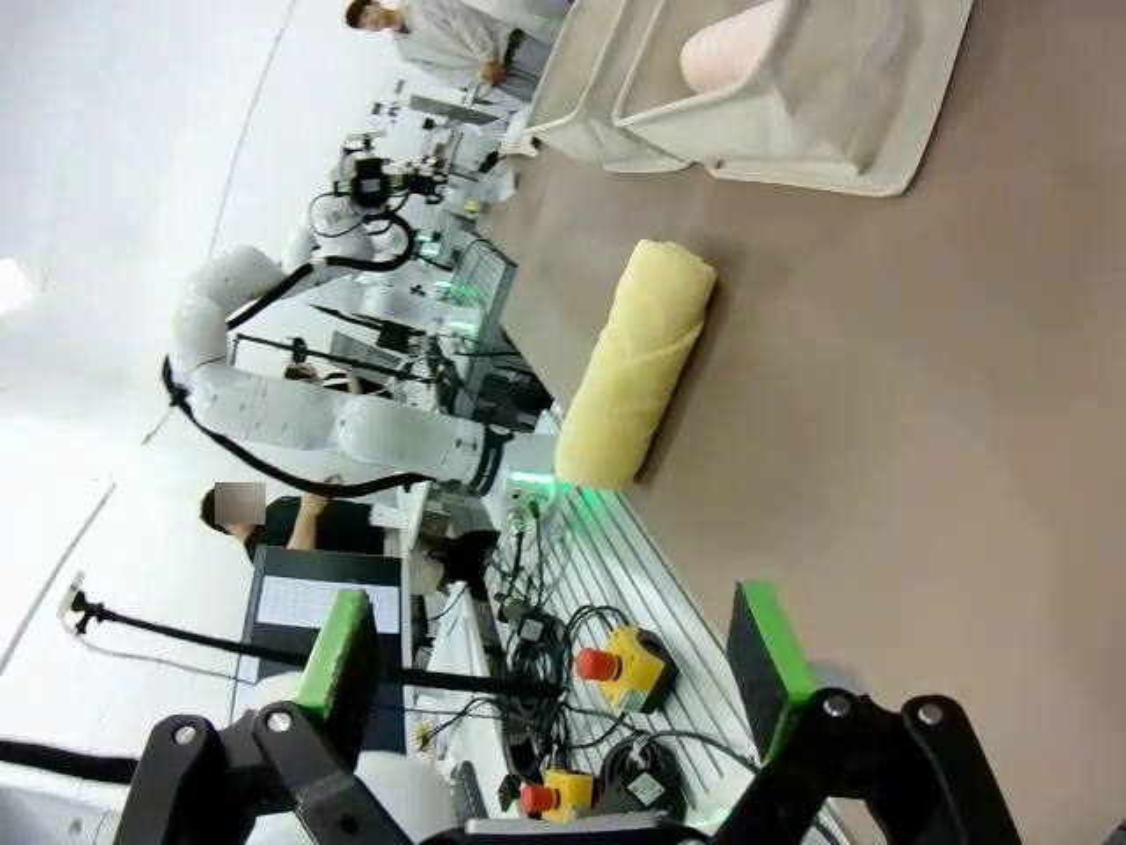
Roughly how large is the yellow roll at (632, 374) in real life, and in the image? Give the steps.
Actual span ~ 22.0 cm
Edges: (588, 486), (684, 247)
Span in pixels = sqrt((684 - 588)**2 + (486 - 247)**2) = 258 px
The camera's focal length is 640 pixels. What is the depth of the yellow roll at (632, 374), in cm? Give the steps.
Depth = focal length * actual span / span in pixels = 640 * 22.0 / 258 = 54.6 cm
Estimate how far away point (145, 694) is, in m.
2.372
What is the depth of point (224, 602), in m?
2.856
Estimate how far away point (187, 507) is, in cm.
333.1
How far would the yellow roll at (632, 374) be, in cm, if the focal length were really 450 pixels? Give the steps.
Depth = focal length * actual span / span in pixels = 450 * 22.0 / 258 = 38.4 cm
